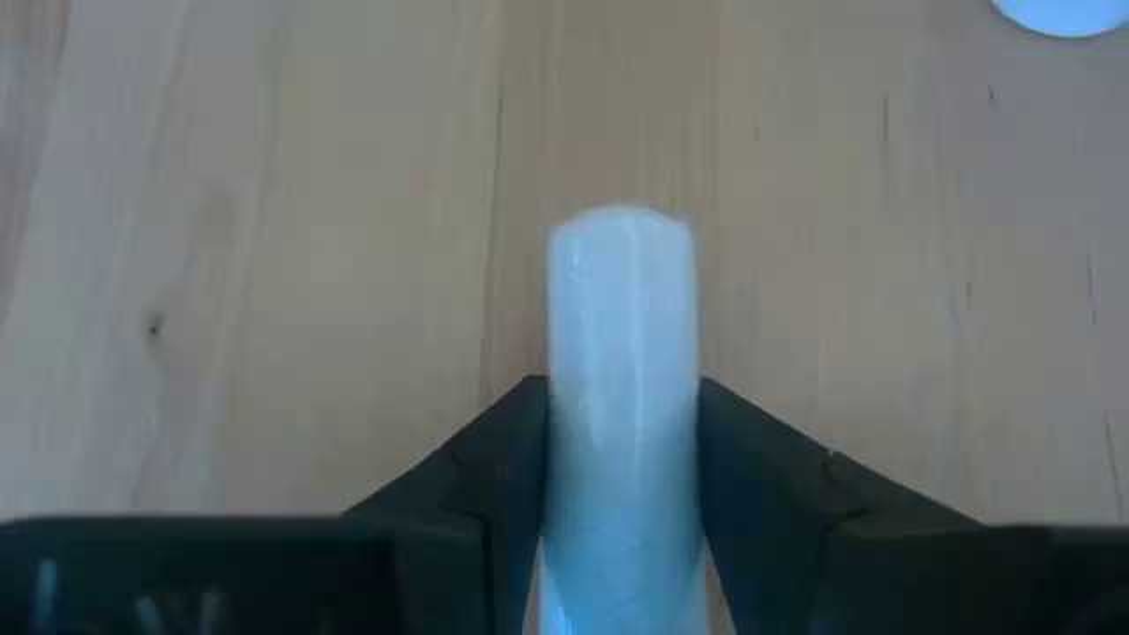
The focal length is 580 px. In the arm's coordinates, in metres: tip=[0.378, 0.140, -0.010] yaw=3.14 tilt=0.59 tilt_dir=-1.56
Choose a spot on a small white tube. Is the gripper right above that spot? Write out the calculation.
Small white tube: at (621, 300)
Going straight down, the gripper lands at: (619, 417)
Gap right in the image ~ 0.000 m
Gap up in the image ~ 0.018 m
Image right, in the arm's axes = (cos(yaw), sin(yaw)) = (cos(3.14), sin(3.14)) = (-1.000, 0.002)
Image up, in the arm's axes = (-sin(yaw), cos(yaw)) = (-0.002, -1.000)
Move = gap right * image right + gap up * image up = 0.000 * (-1.000, 0.002) + 0.018 * (-0.002, -1.000) = (0.000, -0.018) m
New position = tip + move = (0.378, 0.140) + (0.000, -0.018) = (0.378, 0.122) m
Length of the move = sqrt(0.000**2 + (-0.018)**2) = 0.018 m
Lined up (within 0.02 m)? 0.018 < 0.02, so yes
